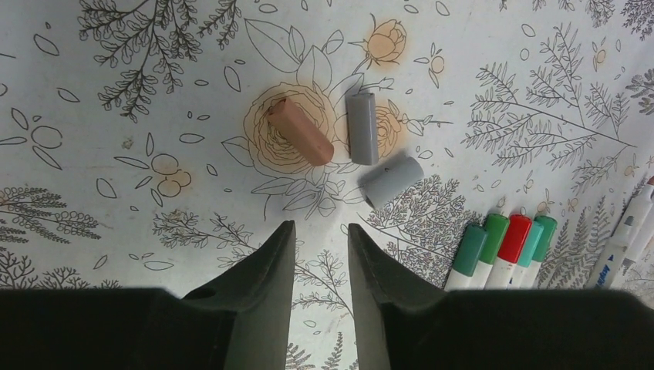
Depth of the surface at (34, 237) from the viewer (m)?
0.120m

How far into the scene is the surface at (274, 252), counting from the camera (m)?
0.105m

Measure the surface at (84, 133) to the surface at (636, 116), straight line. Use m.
0.320m

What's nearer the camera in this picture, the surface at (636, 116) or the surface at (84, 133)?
the surface at (84, 133)

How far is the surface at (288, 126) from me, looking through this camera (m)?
0.131m

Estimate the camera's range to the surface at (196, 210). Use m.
0.138m

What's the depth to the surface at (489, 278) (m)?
0.227m

